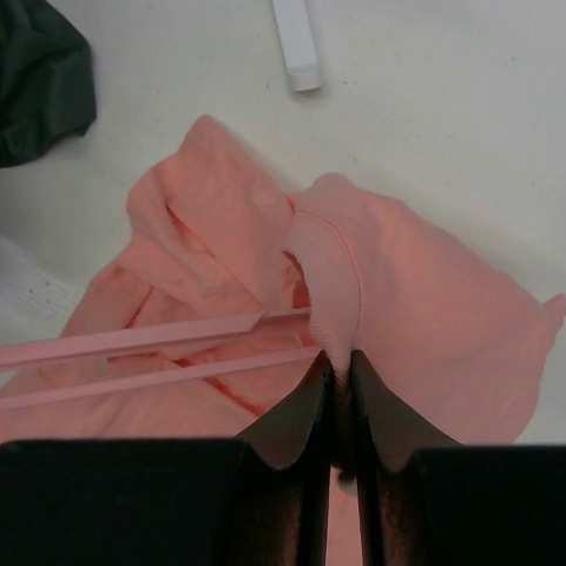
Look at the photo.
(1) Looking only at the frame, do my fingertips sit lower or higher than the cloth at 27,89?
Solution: The fingertips are lower in the frame.
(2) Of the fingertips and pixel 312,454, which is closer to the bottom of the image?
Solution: Pixel 312,454 is closer to the bottom edge than the fingertips.
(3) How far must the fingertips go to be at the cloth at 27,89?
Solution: It measures 41.9cm.
